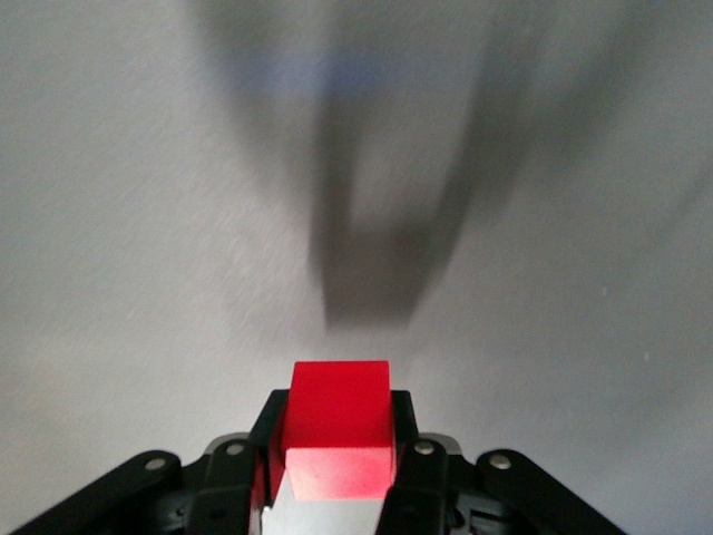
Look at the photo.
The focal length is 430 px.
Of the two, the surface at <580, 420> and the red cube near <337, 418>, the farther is the surface at <580, 420>.
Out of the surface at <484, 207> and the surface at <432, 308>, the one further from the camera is the surface at <432, 308>.
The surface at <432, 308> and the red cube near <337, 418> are 7.2 centimeters apart.
